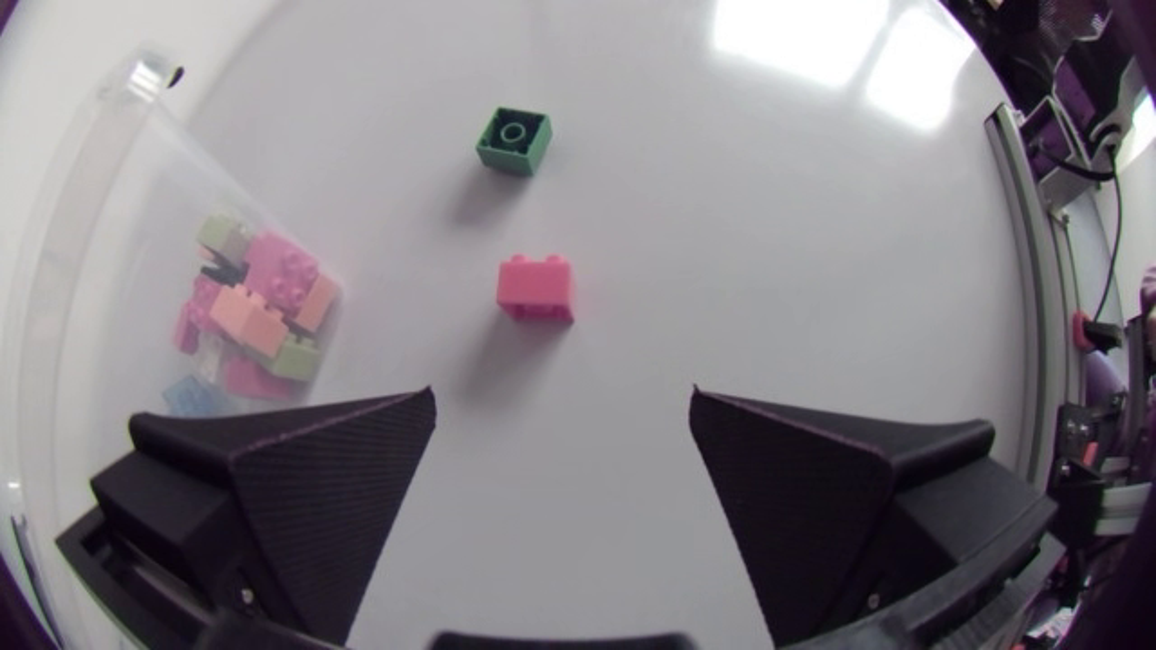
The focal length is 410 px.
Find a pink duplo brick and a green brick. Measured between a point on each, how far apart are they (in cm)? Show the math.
Pink duplo brick: at (535, 282), depth ≈ 17.3 cm
Green brick: at (515, 136), depth ≈ 21.8 cm
Offset across the image ≈ 8.5 cm
Depth offset = 21.8 - 17.3 = 4.5 cm
Distance = sqrt(offset across the image^2 + depth offset^2) = sqrt(8.5^2 + 4.5^2) = 9.6 cm
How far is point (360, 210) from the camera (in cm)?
23.3
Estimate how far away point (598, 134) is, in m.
0.228
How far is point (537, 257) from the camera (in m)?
0.211
